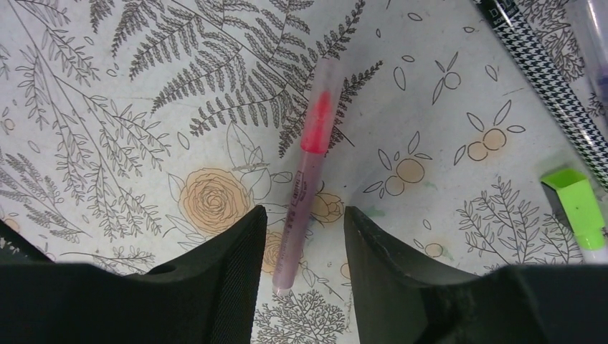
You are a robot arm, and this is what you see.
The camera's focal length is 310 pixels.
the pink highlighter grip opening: 1.2 centimeters.
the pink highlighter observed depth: 13.2 centimeters.
